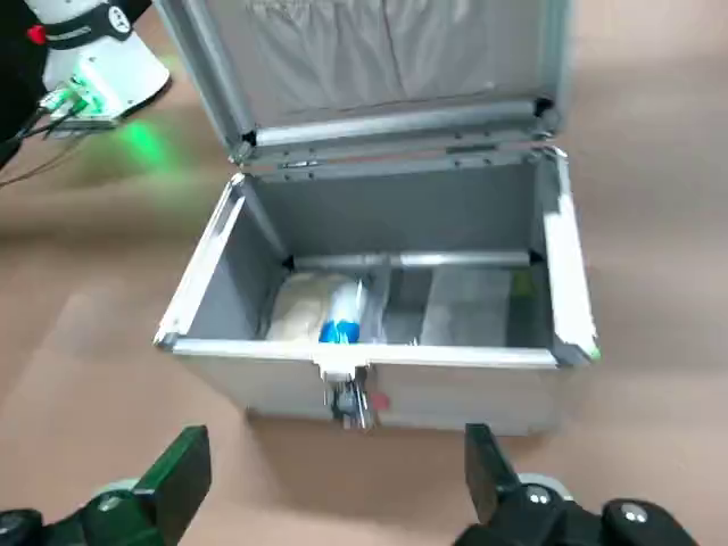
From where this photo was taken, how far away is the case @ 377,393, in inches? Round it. Approximately 11 in.
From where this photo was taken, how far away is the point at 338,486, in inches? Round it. Approximately 12 in.
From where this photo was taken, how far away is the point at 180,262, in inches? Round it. Approximately 19 in.
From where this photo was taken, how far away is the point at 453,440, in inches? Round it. Approximately 12 in.
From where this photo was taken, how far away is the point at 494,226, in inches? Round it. Approximately 14 in.
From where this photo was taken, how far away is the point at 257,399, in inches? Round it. Approximately 13 in.
